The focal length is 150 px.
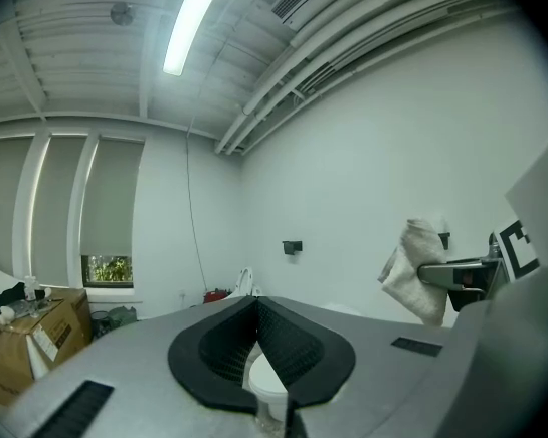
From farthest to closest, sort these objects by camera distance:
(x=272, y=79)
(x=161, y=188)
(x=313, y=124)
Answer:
(x=161, y=188) → (x=313, y=124) → (x=272, y=79)

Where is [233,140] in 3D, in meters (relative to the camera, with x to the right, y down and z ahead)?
(-0.615, -1.255, 2.184)

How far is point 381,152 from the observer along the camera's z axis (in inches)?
39.52

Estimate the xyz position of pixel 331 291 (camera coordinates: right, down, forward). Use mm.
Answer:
(517, 643, 1252)

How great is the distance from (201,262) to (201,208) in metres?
0.804

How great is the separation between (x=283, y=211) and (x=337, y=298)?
1068 mm

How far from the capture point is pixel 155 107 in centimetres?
149.6

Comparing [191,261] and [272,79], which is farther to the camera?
[191,261]

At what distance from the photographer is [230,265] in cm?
225.4

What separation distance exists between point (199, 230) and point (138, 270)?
1.002 metres

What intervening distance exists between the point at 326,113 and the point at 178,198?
2135 mm

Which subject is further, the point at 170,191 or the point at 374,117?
the point at 170,191

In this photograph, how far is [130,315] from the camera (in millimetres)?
1069

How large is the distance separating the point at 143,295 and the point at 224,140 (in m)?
2.456

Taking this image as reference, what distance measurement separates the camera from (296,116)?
1684mm

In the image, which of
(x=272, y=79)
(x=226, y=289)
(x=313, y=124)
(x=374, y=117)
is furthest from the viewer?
(x=226, y=289)

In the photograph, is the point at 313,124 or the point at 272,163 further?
the point at 272,163

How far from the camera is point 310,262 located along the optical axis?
145.0 cm

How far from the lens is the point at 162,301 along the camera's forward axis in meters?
1.553

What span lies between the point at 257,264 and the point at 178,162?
1932mm

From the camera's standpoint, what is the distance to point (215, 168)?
7.596 feet

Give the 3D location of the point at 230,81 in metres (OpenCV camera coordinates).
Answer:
(-0.485, -1.696, 1.437)

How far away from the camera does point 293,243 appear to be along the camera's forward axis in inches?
58.94
